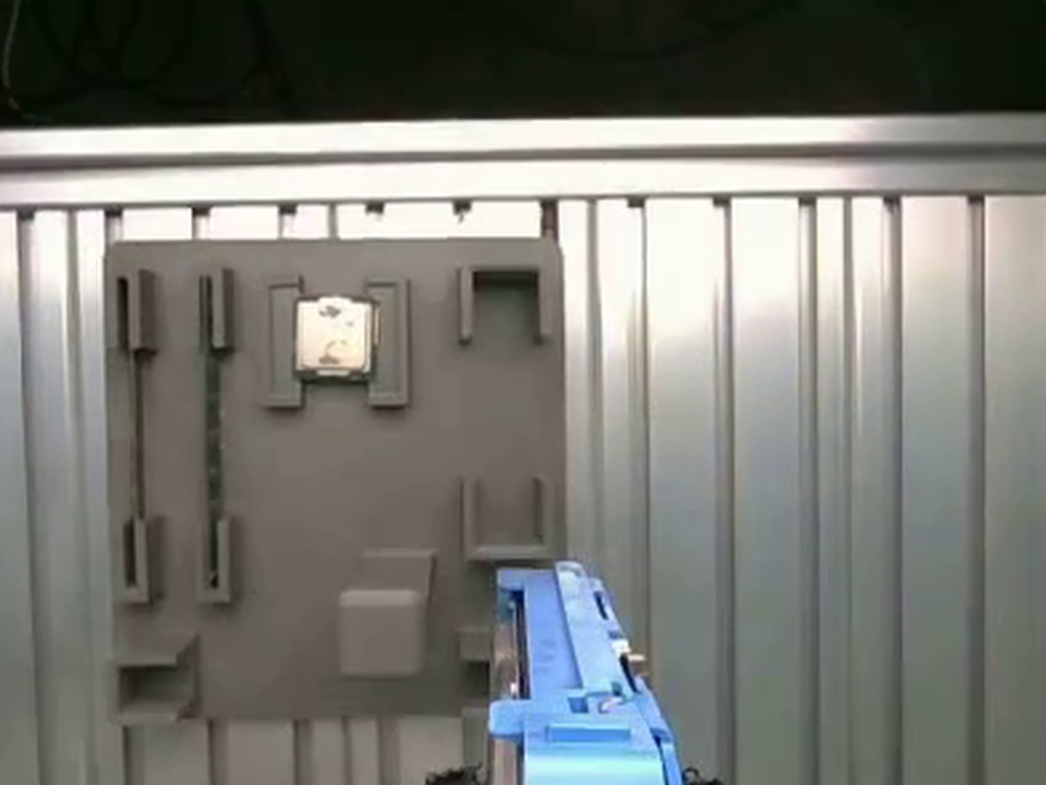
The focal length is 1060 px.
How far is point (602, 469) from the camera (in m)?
0.485
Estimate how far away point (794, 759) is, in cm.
49.3
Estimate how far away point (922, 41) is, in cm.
127.4
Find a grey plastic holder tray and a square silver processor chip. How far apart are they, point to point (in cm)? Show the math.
Grey plastic holder tray: at (339, 413), depth ≈ 47.2 cm
Square silver processor chip: at (334, 325), depth ≈ 45.9 cm
Gap across the image ≈ 3.8 cm
Depth gap = 47.2 - 45.9 = 1.3 cm
Distance = √(gap across the image² + depth gap²) = √(3.8² + 1.3²) = 4.0 cm
